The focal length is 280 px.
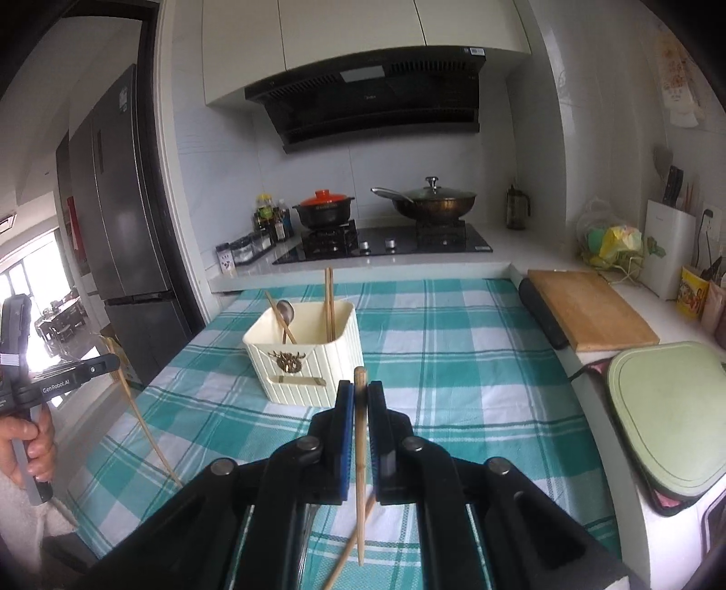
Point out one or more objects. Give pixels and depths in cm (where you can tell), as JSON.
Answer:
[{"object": "green lidded appliance", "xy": [667, 408]}, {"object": "wooden cutting board", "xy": [590, 312], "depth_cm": 39.3}]

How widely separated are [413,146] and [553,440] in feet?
4.071

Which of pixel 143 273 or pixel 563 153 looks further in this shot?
pixel 143 273

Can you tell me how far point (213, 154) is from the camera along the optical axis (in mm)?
904

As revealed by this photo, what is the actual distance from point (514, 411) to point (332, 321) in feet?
1.093

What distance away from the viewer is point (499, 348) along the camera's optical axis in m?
0.485

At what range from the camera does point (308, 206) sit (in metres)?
0.987

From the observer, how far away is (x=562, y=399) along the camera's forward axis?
1.123 ft

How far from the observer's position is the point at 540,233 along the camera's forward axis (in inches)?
34.85

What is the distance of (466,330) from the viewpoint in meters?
0.556

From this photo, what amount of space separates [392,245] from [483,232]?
1.398ft

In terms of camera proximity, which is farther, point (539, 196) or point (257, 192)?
point (257, 192)

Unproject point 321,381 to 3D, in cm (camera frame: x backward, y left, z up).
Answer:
(-40.0, 5.5, -9.9)

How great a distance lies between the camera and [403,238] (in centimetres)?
103.2

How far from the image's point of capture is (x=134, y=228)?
83.9 centimetres

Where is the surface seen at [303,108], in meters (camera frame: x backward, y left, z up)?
(-0.930, 0.231, 0.869)

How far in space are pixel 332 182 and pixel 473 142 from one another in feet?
2.316

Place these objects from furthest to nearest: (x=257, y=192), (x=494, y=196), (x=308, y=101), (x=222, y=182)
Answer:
(x=257, y=192), (x=494, y=196), (x=222, y=182), (x=308, y=101)
